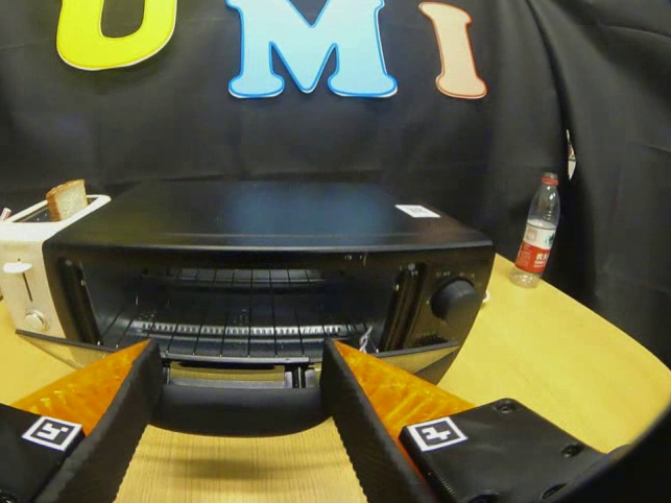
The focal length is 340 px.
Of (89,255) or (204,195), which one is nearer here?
(89,255)

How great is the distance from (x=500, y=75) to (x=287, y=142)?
2.062 feet

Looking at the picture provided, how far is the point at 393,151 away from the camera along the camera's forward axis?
2.240 feet

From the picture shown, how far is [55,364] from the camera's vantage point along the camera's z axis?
0.791 feet

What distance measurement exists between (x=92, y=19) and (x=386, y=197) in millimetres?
688

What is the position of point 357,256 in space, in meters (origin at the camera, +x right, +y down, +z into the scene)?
(0.014, 0.004, 0.207)

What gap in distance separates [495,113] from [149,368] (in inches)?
35.94

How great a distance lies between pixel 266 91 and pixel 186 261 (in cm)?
51.6

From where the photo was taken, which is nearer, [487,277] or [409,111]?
[487,277]

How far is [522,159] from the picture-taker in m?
0.77

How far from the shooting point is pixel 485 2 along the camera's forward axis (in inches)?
24.47

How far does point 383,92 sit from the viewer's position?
0.63m

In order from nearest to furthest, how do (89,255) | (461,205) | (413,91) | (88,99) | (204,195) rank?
(89,255) → (204,195) → (88,99) → (413,91) → (461,205)

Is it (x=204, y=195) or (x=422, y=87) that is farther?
(x=422, y=87)

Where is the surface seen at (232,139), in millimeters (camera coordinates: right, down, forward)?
(-187, -240, 573)

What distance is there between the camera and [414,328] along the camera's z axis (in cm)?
24.2

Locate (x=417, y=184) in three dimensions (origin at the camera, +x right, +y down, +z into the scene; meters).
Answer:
(0.190, -0.164, 0.728)

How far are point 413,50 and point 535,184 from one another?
0.51 m

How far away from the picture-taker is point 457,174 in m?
0.75

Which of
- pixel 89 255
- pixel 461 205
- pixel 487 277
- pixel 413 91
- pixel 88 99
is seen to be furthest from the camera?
pixel 461 205

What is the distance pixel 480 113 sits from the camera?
0.72 meters

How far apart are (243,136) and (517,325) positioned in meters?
0.62

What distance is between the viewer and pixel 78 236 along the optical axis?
175 millimetres
